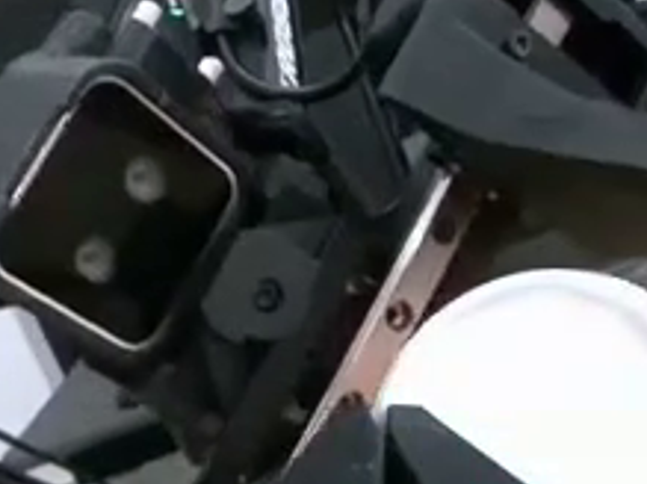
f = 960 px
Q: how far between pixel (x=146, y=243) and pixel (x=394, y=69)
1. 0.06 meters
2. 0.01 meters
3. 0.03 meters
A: 1. 0.06 meters
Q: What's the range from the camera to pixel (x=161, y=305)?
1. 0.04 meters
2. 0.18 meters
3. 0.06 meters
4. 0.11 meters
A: 2. 0.18 meters
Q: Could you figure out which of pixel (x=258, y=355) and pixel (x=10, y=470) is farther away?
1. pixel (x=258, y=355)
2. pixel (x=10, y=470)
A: 2. pixel (x=10, y=470)
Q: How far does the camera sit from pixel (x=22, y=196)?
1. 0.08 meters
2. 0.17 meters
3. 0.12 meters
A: 2. 0.17 meters
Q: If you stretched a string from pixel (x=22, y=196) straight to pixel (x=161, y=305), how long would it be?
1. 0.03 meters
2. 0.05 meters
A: 1. 0.03 meters
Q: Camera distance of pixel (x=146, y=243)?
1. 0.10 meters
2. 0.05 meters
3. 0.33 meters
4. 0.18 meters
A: 4. 0.18 meters
